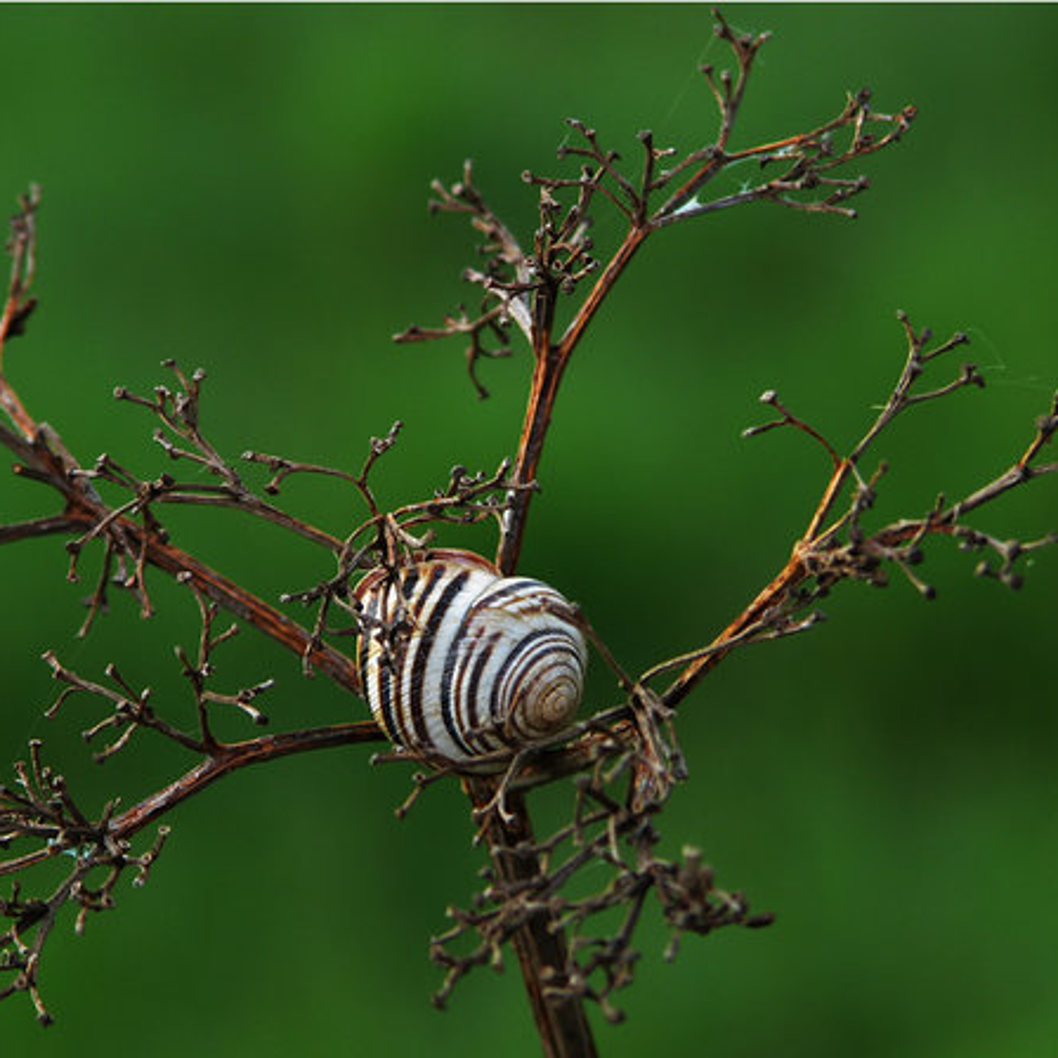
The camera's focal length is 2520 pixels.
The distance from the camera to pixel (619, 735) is 7.4 in.
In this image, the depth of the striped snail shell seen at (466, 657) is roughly 7.3 in.
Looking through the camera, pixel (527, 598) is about 7.4 in away.
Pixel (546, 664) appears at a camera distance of 7.3 in.
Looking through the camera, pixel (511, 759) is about 7.5 in away.
